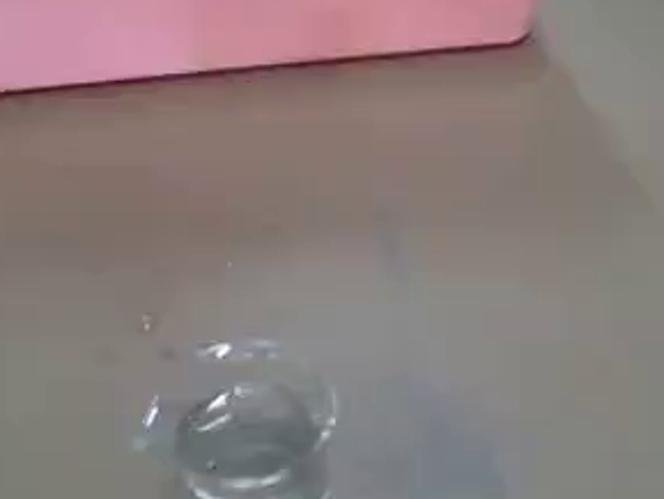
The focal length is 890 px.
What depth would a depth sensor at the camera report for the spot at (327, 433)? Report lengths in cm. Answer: about 23.1 centimetres
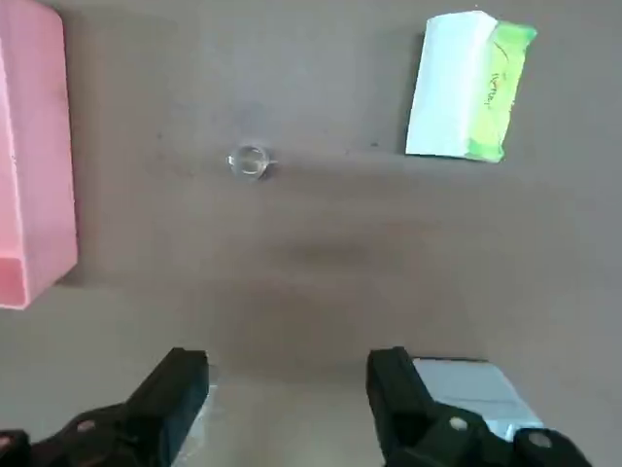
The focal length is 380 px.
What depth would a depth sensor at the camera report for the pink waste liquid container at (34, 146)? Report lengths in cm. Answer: about 38.2 centimetres
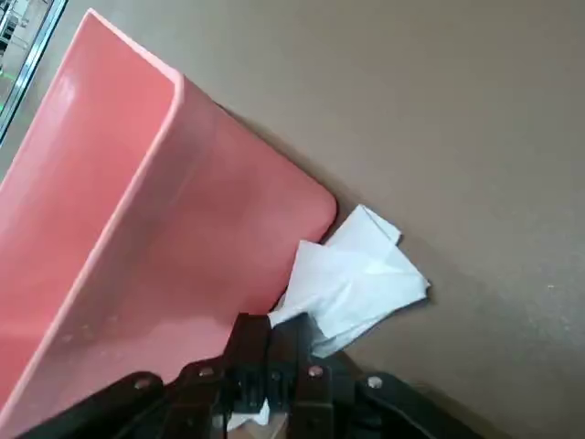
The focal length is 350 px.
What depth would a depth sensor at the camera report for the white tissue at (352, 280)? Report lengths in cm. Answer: about 16.7 centimetres
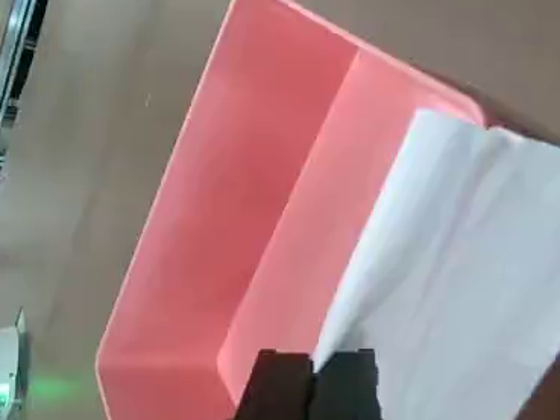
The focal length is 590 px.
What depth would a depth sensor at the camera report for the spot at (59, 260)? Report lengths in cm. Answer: about 102.2 centimetres
